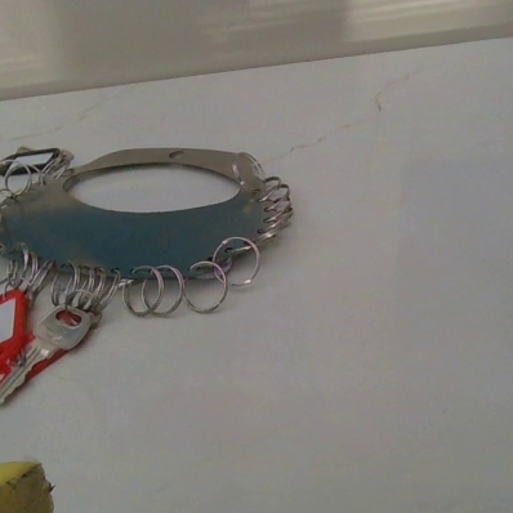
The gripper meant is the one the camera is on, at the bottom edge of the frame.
whats the distance gripper tips -> the small black tag @ (25, 160)
Report lengths in cm.

34.0 centimetres

whats the distance gripper tips -> the red tag @ (4, 333)
Report lengths in cm.

19.4 centimetres

